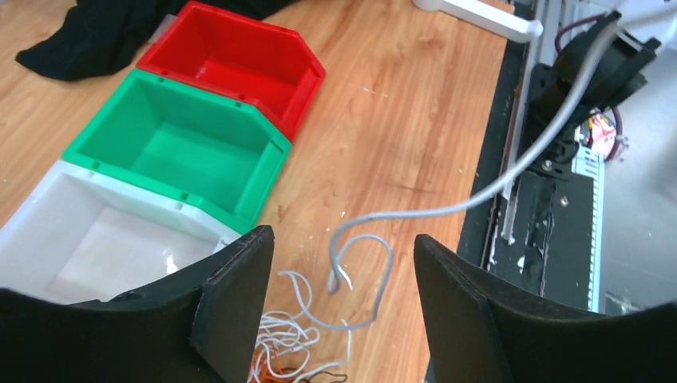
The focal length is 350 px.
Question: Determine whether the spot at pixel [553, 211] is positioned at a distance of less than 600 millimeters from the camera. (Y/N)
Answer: Y

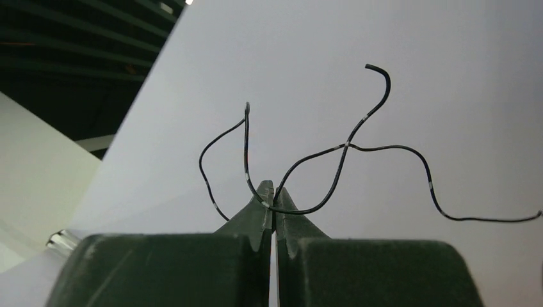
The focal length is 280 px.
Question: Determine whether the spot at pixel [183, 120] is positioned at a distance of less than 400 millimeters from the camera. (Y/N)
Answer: N

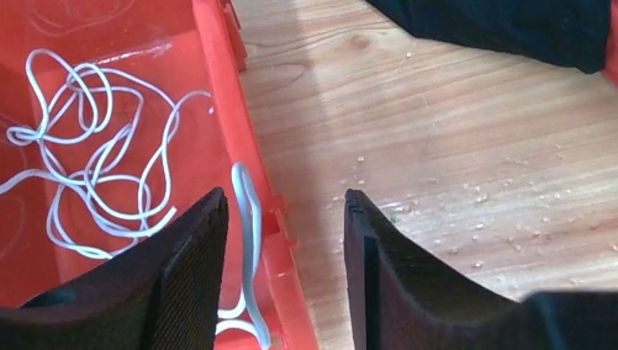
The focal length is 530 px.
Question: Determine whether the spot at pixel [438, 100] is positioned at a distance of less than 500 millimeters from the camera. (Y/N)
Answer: Y

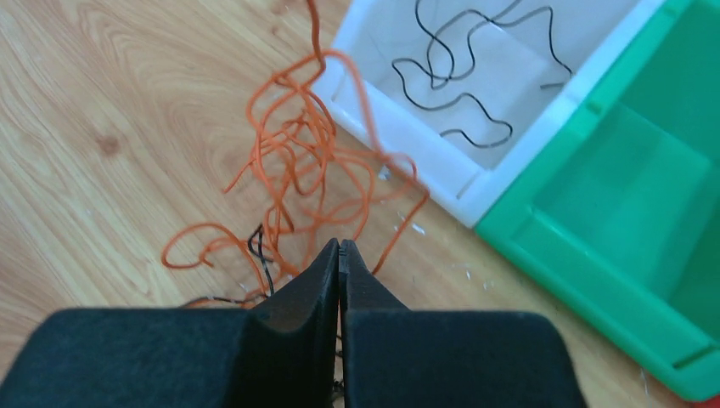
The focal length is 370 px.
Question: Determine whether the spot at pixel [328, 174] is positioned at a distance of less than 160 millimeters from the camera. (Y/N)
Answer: N

